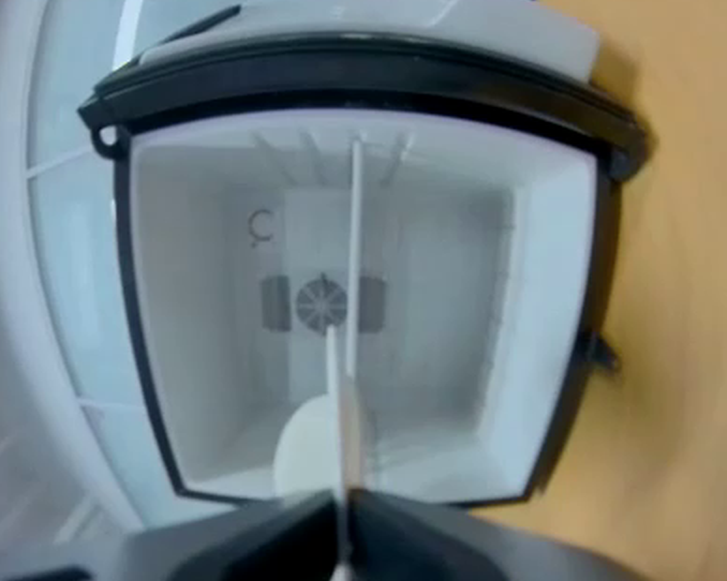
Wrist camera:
| range to the spot at pixel (418, 304) | 433 mm |
| range to the spot at pixel (401, 193) | 413 mm |
| range to the spot at pixel (122, 411) | 978 mm |
| range to the spot at pixel (467, 383) | 440 mm |
| range to the spot at pixel (347, 252) | 421 mm |
| range to the spot at pixel (426, 478) | 284 mm |
